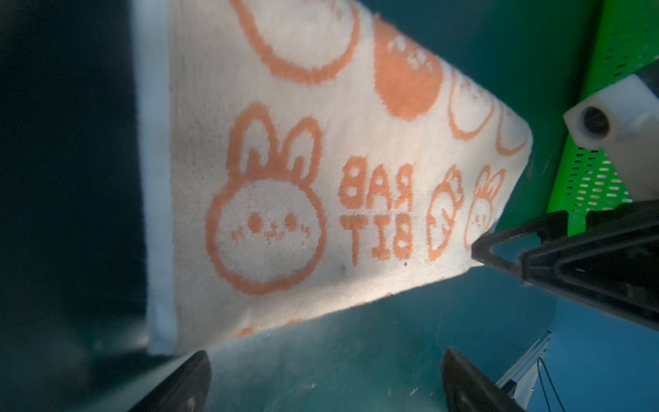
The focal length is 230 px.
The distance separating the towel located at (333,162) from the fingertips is 7 cm.
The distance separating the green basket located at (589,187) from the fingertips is 36 cm.
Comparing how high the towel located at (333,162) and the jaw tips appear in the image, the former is higher.
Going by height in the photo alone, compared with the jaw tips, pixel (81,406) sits lower.
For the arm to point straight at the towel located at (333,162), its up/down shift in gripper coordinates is 6 cm up.
